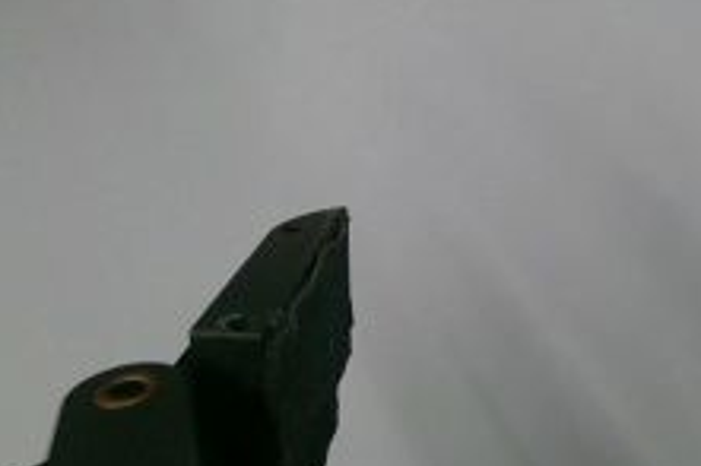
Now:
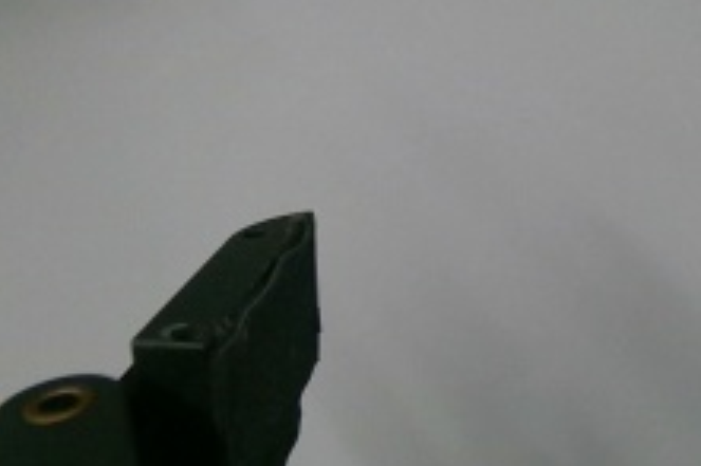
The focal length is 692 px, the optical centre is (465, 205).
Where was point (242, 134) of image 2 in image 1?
[390, 61]
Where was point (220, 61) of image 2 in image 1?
out of view
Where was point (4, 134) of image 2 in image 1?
[141, 46]
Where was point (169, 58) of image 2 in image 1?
out of view
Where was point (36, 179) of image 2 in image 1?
[174, 96]
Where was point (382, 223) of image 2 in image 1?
[546, 172]
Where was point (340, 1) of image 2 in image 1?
out of view
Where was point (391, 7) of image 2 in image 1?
out of view
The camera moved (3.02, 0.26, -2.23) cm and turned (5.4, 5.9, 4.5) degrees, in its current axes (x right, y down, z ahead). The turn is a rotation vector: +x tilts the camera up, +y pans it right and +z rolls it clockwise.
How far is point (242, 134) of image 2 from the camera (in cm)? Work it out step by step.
Same point in image 1: (390, 61)
Lens distortion: small
Corrected for the turn = (390, 61) rotated by (-5.4, -5.9, -4.5) degrees = (310, 135)
Shift in x = 310 − 242 = 68 px
Pixels from centre = 310 − 465 = -155 px
Depth = (focal length × move right − pixels from centre × move ahead) / shift = (692 × 3.02 − (-155) × (-2.23)) / 68 = (2089.84 − 345.65) / 68 = 1744.19 / 68 = 25.6 cm
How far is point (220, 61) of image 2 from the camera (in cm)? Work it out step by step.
Same point in image 1: out of view, so can't triangulate
Depth ≈ 27.4 cm
